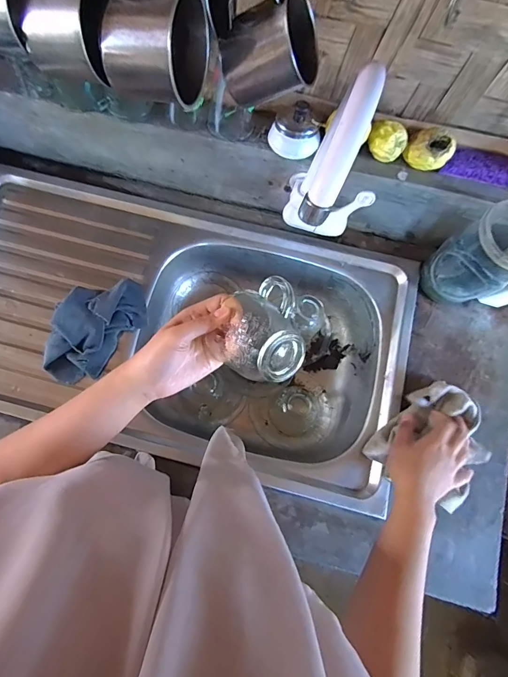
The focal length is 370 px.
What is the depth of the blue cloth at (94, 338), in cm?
56.9
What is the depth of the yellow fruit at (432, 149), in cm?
49.3
